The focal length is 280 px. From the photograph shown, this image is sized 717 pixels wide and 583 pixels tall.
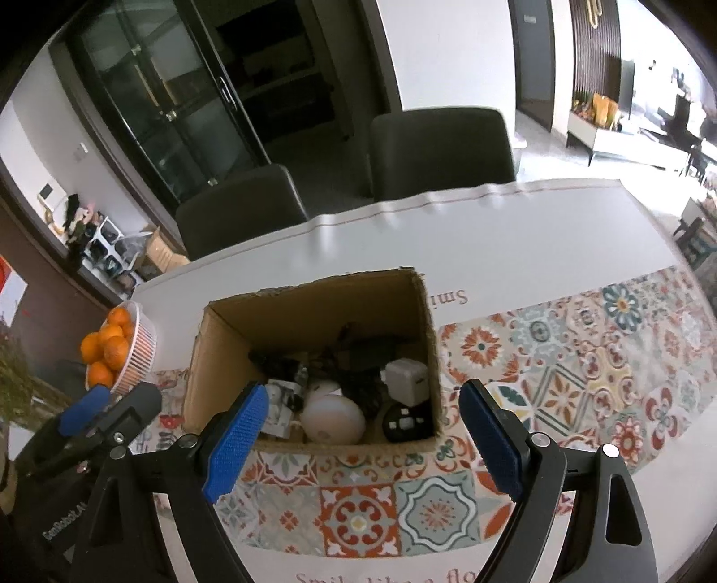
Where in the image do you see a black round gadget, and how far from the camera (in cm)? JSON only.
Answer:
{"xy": [405, 421], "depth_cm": 27.5}

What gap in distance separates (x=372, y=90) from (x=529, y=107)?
8.611ft

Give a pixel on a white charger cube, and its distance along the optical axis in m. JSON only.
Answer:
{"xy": [405, 379], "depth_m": 0.269}

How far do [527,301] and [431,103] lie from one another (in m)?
1.13

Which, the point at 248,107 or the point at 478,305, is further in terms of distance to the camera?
the point at 248,107

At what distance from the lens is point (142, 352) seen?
16.90 inches

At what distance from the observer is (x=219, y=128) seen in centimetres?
105.2

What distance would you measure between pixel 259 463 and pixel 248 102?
3.29 m

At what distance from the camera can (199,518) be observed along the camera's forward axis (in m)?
0.04

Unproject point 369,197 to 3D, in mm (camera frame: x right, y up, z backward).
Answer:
(41, 717, -1691)

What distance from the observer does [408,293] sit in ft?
0.86

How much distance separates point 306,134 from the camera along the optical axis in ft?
8.67

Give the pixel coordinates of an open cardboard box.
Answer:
(426, 332)

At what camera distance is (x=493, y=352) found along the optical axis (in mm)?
327

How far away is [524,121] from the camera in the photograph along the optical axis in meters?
2.08

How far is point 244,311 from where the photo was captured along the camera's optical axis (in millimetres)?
285

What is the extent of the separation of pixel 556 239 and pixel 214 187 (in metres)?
0.74

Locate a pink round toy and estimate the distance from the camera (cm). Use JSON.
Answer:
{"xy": [332, 419], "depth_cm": 27.5}

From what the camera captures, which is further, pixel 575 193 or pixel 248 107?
pixel 248 107

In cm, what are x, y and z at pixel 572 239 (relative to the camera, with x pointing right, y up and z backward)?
(37.8, 12.6, -38.2)

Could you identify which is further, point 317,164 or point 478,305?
point 317,164
